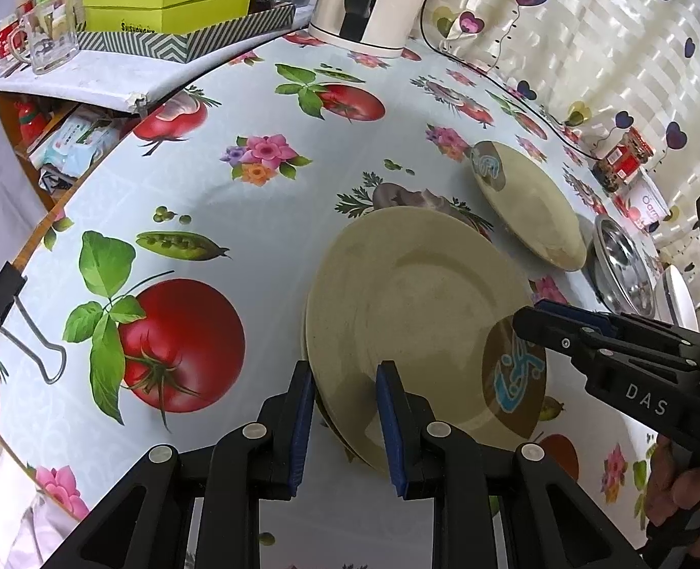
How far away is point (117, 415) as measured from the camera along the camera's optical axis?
106 mm

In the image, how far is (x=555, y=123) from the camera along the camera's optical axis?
48.2 centimetres

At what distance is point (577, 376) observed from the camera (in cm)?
19.2

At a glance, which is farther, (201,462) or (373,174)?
(373,174)

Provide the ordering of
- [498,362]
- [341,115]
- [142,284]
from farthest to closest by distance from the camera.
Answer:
1. [341,115]
2. [498,362]
3. [142,284]

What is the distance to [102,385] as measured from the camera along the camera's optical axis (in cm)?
10.9

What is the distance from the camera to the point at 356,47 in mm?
325

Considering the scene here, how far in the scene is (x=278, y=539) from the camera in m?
0.102

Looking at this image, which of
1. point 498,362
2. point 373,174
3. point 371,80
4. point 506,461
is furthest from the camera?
point 371,80

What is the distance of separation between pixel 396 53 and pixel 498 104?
18.2 cm

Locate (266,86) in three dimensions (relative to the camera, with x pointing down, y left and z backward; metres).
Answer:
(-0.184, 0.076, -0.240)

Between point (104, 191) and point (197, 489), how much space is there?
19.0 centimetres

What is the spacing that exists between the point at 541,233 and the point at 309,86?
0.255 metres

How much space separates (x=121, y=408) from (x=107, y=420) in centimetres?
1.0

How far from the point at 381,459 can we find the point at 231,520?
0.078 metres

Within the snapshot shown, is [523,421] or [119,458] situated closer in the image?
[119,458]

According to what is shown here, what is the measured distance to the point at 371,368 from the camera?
13.1 centimetres

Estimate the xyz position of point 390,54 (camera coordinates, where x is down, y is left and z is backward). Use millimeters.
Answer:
(-321, -58, -348)

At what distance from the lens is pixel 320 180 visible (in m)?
0.201

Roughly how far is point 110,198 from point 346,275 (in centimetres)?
16.0

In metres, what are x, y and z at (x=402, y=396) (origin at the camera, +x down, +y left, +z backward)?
(0.035, -0.016, -0.092)

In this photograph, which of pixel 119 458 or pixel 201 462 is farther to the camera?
pixel 119 458

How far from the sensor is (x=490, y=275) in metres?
0.179
